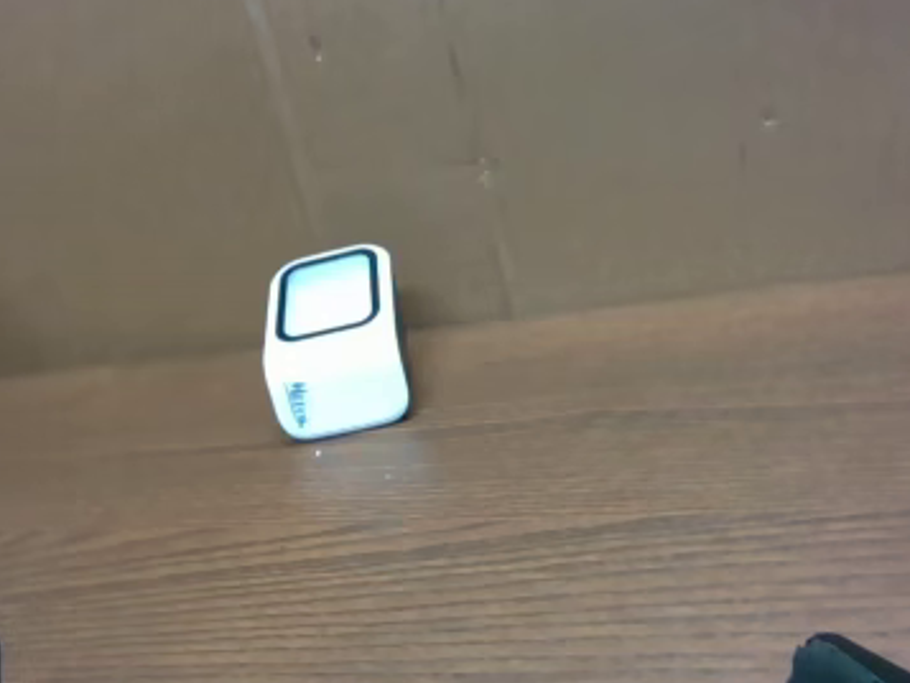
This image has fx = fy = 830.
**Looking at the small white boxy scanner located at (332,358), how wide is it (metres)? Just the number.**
0.091

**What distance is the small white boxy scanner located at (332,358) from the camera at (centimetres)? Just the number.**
53.0

